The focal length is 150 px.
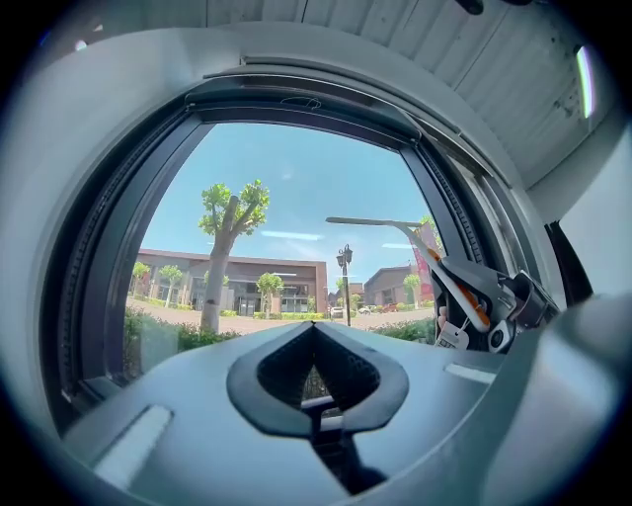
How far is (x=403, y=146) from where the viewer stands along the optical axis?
1.465ft

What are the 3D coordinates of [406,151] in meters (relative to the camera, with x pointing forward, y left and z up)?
(0.447, -0.339, 0.365)

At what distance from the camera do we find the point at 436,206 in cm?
34.8

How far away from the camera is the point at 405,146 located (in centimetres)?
44.0

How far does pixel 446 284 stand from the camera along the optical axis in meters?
0.14

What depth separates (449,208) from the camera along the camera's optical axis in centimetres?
31.1

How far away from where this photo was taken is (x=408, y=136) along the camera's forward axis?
1.311ft

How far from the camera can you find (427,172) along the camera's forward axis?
1.225 feet

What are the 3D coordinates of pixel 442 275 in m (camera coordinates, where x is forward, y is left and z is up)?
(0.146, -0.152, -0.031)

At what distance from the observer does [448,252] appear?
1.019 feet

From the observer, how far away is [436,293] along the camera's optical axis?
15.5 centimetres
